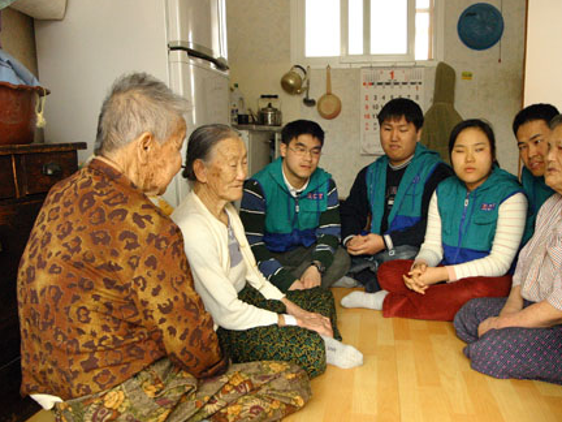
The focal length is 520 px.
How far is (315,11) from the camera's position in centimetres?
558

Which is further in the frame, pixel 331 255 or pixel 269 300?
pixel 331 255

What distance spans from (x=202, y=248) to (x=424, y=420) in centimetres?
91

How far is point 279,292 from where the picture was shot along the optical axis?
2.20 metres

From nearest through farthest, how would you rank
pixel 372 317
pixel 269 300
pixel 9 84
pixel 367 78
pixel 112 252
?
pixel 112 252
pixel 9 84
pixel 269 300
pixel 372 317
pixel 367 78

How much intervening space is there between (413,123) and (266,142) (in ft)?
8.07

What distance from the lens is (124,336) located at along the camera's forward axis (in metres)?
1.36

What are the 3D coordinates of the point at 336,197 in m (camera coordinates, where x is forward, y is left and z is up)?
(2.97, -0.32, 0.08)

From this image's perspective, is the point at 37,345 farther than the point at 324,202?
No

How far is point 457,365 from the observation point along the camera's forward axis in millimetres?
2017

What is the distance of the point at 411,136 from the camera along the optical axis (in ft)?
9.64

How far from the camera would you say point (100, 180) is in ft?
4.35

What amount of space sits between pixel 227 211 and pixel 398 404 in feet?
3.09

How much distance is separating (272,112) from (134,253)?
4.11m

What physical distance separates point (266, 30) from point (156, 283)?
16.0ft

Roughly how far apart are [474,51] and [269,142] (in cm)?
227

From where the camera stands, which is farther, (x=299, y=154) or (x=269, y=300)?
(x=299, y=154)

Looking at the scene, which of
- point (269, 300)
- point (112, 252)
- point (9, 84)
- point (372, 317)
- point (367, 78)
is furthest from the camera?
point (367, 78)

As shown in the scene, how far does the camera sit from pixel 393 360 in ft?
6.85

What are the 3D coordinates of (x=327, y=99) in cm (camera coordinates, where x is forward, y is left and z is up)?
(563, -50, 120)

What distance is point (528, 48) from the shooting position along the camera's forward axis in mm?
6195

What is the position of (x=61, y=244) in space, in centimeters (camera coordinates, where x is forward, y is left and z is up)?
(126, 51, -8)

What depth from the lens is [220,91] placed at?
3.32 metres
